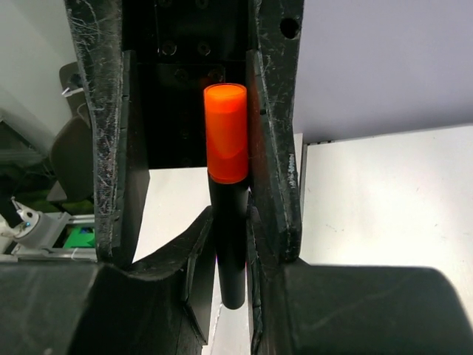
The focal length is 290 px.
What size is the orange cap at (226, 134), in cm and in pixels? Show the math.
Physical size ≈ 3.7 cm
Opposite edges: (225, 83), (227, 183)
Size in the image = √((227 − 225)² + (183 − 83)²) = 100 px
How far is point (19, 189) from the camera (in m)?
3.000
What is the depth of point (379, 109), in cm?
74.3
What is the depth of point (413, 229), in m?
0.571
